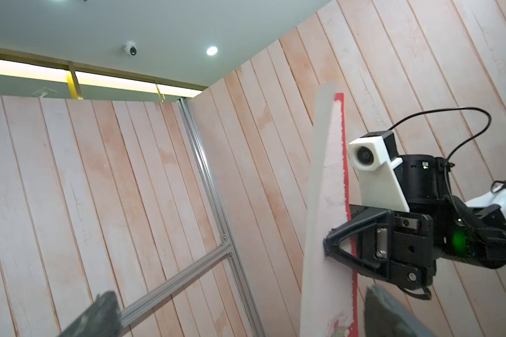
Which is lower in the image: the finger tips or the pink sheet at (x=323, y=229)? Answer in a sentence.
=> The finger tips are lower in the image.
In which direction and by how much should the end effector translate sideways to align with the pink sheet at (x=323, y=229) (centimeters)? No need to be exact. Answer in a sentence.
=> Lining my fingers up with the pink sheet at (x=323, y=229) takes a sideways move of 7 cm right.
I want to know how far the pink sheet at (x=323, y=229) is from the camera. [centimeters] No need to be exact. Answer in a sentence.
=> The scene depth at the pink sheet at (x=323, y=229) is 24 cm.
